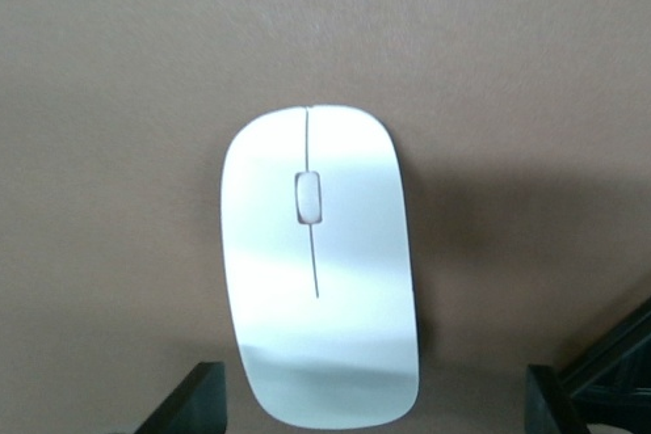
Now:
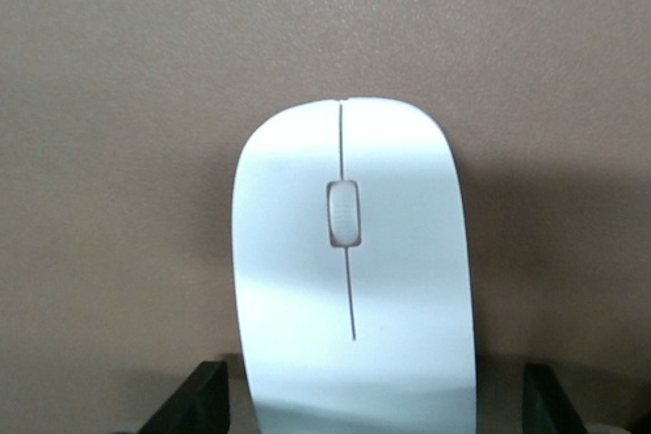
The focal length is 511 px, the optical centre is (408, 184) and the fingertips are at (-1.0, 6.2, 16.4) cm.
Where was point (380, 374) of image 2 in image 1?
[339, 326]
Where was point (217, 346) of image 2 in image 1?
[212, 308]
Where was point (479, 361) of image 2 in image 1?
[420, 319]
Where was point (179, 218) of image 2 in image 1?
[180, 203]
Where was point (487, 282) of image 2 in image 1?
[428, 257]
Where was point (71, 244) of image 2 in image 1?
[92, 225]
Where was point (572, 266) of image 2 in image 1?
[501, 243]
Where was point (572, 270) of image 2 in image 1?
[501, 246]
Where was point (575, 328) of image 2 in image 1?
[504, 294]
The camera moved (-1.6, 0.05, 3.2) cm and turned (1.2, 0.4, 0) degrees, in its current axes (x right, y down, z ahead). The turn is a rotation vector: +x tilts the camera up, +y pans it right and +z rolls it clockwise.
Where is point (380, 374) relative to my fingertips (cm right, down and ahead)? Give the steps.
Same point in image 1: (339, 326)
Lens distortion: small
With the camera's turn undone = (339, 326) rotated by (-1.2, -0.4, 0) degrees = (335, 338)
Shift in x = 335 − 380 = -45 px
Pixels from centre = 335 − 408 = -73 px
Depth = (focal length × move right − pixels from centre × move ahead) / shift = (511 × (-1.6) − (-73) × 3.2) / (-45) = (-817.6 − (-233.6)) / (-45) = -584 / (-45) = 13.0 cm
Right of the camera = (x − centre x) × depth / focal length = (380 − 408) × 13.0 / 511 = -0.7 cm
Down from the camera = (y − centre y) × depth / focal length = (374 − 184) × 13.0 / 511 = 4.8 cm
Offset = (right, down, depth) − fingertips = (-0.7, 4.8, 13.0) − (-1.0, 6.2, 16.4) = (0.3, -1.4, -3.4) cm
Between the fingers? maybe
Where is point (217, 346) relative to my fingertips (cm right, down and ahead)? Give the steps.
Same point in image 1: (212, 308)
Lens distortion: small
With the camera's turn undone = (212, 308) rotated by (-1.2, -0.4, 0) degrees = (207, 320)
Shift in y = 320 − 346 = -26 px
Pixels from centre = 320 − 184 = 136 px
Depth = (focal length × move down − pixels from centre × move ahead) / shift = (511 × 0.05 − 136 × 3.2) / (-26) = (25.55 − 435.2) / (-26) = -409.65 / (-26) = 15.8 cm
Right of the camera = (x − centre x) × depth / focal length = (217 − 408) × 15.8 / 511 = -5.9 cm
Down from the camera = (y − centre y) × depth / focal length = (346 − 184) × 15.8 / 511 = 5.0 cm
Offset = (right, down, depth) − fingertips = (-5.9, 5.0, 15.8) − (-1.0, 6.2, 16.4) = (-4.9, -1.2, -0.6) cm
Between the fingers? maybe
